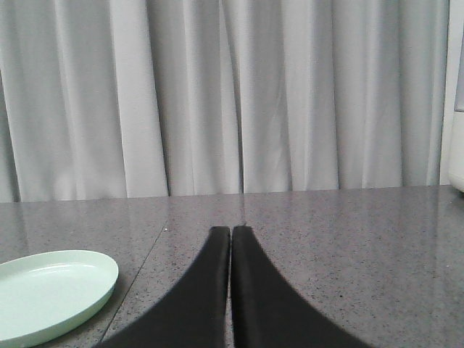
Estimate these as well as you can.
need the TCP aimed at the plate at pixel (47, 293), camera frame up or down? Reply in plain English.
In the camera picture, the jaws need to travel toward the plate at pixel (47, 293) by going down.
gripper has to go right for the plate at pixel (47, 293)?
no
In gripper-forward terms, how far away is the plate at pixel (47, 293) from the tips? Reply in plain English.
The along-axis distance from the fingertips to the plate at pixel (47, 293) works out to 24.4 centimetres.
